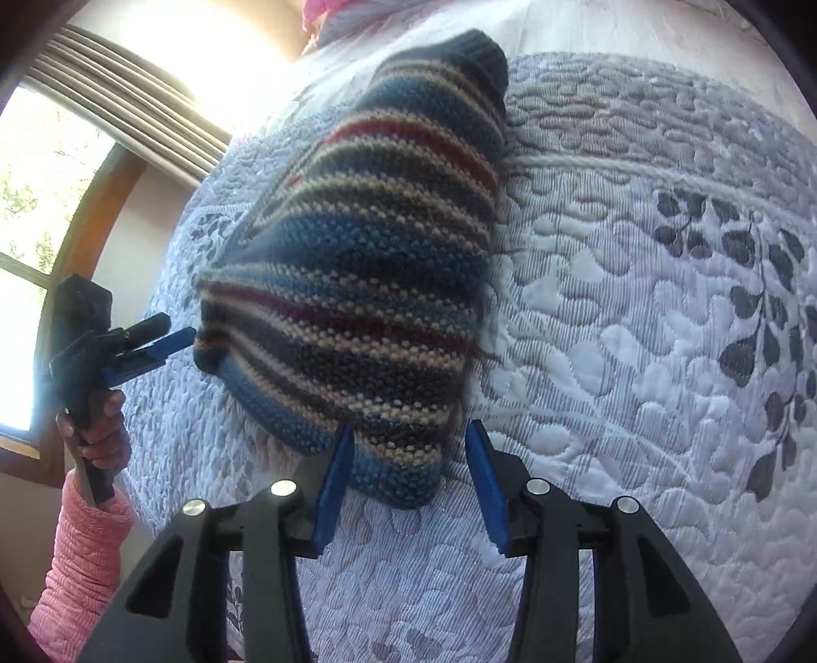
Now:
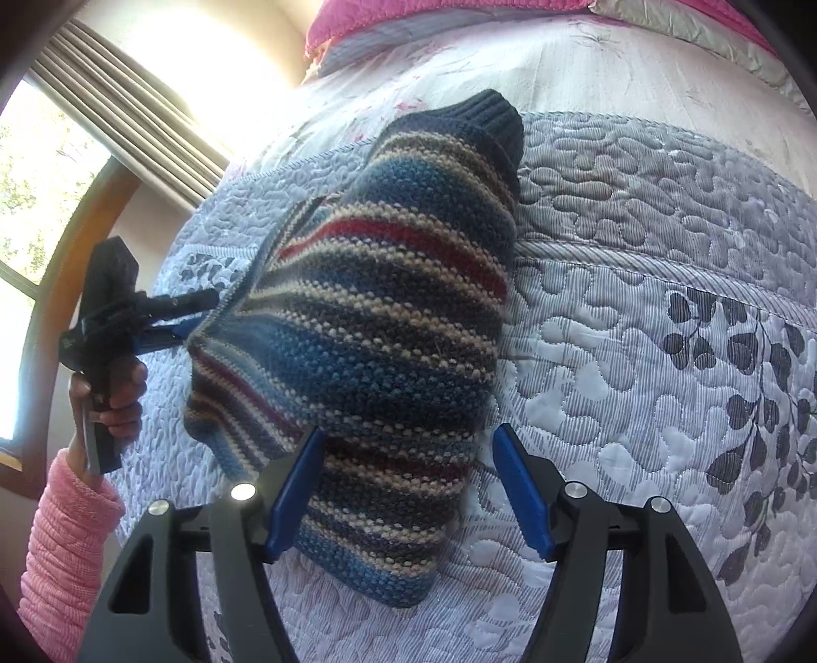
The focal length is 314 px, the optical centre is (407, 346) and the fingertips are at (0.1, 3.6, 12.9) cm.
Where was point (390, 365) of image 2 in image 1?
[386, 228]
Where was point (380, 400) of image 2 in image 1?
[376, 258]
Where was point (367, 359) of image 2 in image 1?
[364, 224]
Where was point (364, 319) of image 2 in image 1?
[361, 193]
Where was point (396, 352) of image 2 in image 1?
[391, 218]
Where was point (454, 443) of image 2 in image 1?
[450, 313]
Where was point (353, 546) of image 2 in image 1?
[355, 434]
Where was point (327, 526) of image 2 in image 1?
[329, 416]
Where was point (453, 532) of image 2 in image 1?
[456, 426]
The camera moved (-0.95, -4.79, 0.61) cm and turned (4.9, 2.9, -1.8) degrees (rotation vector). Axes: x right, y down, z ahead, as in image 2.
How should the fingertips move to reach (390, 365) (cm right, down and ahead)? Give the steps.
In image 1: (386, 228)
Lens distortion: small
With the camera's turn undone = (386, 228) rotated by (-4.9, -2.9, 1.8) degrees = (374, 257)
Shift in y = 257 − 365 = -108 px
Pixels from centre = 257 − 346 = -89 px
Depth = (focal length × move down − pixels from centre × move ahead) / shift = (314 × (-4.79) − (-89) × 0.61) / (-108) = (-1504.06 − (-54.29)) / (-108) = -1449.77 / (-108) = 13.4 cm
Right of the camera = (x − centre x) × depth / focal length = (390 − 407) × 13.4 / 314 = -0.7 cm
Down from the camera = (y − centre y) × depth / focal length = (365 − 346) × 13.4 / 314 = 0.8 cm
From the fingertips = (right, down, depth) − fingertips = (-0.7, 0.8, 13.4) − (0.1, 3.6, 12.9) = (-0.8, -2.8, 0.5) cm
If I closed now, would that point be between the fingertips? no
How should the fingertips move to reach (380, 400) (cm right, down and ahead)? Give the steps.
In image 1: (376, 258)
Lens distortion: small
With the camera's turn undone = (376, 258) rotated by (-4.9, -2.9, 1.8) degrees = (363, 285)
Shift in y = 285 − 400 = -115 px
Pixels from centre = 285 − 346 = -61 px
Depth = (focal length × move down − pixels from centre × move ahead) / shift = (314 × (-4.79) − (-61) × 0.61) / (-115) = (-1504.06 − (-37.21)) / (-115) = -1466.85 / (-115) = 12.8 cm
Right of the camera = (x − centre x) × depth / focal length = (380 − 407) × 12.8 / 314 = -1.1 cm
Down from the camera = (y − centre y) × depth / focal length = (400 − 346) × 12.8 / 314 = 2.2 cm
From the fingertips = (right, down, depth) − fingertips = (-1.1, 2.2, 12.8) − (0.1, 3.6, 12.9) = (-1.2, -1.4, -0.1) cm
If I closed now, would that point be between the fingertips? maybe
